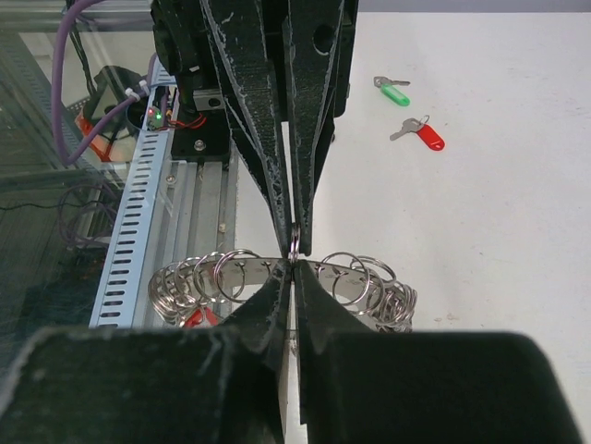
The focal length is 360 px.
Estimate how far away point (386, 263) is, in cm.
35.9
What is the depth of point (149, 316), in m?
0.325
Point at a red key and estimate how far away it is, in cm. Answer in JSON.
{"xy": [428, 134], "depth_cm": 46.0}
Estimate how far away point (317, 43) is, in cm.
12.5
